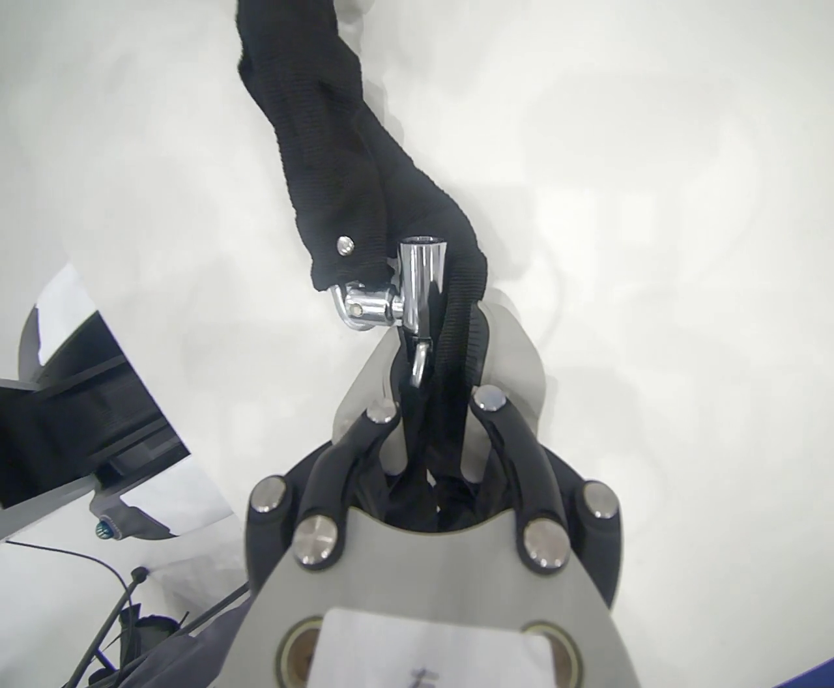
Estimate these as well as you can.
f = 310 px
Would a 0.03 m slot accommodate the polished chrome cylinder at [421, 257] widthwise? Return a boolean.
True
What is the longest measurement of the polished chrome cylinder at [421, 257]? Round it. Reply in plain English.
End to end, the polished chrome cylinder at [421, 257] spans about 0.03 m.
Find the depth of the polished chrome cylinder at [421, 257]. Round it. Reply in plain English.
The image puts the polished chrome cylinder at [421, 257] at a depth of 0.11 m.
